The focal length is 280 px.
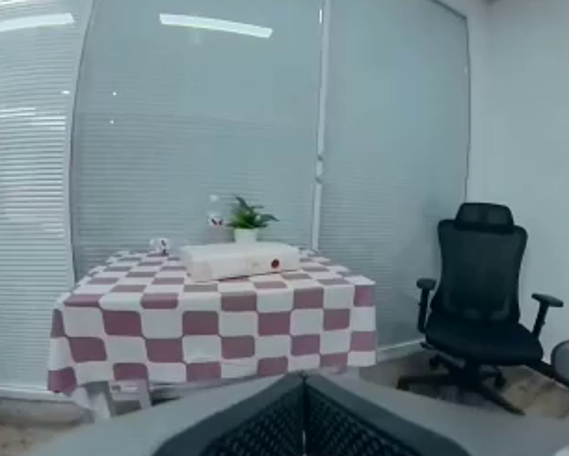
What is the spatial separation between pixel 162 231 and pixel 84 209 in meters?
0.34

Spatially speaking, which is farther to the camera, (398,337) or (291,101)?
(398,337)

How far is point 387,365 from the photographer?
60.00 inches

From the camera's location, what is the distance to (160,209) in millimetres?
1128

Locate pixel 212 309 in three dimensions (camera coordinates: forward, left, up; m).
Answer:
(0.636, 0.169, -0.191)

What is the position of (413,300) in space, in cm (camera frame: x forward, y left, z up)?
(158.6, -79.2, -44.6)

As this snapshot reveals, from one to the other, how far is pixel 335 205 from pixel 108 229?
1024mm

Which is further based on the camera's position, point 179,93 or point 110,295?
point 179,93

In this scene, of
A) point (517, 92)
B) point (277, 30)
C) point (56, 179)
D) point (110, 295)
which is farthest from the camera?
point (517, 92)

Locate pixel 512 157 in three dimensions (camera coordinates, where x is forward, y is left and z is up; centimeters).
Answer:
(147.1, -146.1, 47.4)

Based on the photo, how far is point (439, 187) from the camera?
154.6 centimetres

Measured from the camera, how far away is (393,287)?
1521mm

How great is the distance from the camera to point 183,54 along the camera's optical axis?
42.34 inches

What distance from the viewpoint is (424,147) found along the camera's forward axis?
58.28 inches

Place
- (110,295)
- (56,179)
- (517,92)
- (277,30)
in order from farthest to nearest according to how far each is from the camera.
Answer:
(517,92) > (277,30) > (56,179) > (110,295)

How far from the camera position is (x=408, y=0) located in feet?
4.43

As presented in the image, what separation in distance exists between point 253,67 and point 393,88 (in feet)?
2.48

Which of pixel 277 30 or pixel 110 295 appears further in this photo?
pixel 277 30

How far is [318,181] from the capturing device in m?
1.31

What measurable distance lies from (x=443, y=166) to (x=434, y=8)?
41.70 inches

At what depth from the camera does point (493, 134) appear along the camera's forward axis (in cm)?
158.9

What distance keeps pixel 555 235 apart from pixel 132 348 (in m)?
2.05

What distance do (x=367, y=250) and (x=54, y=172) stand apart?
4.896ft
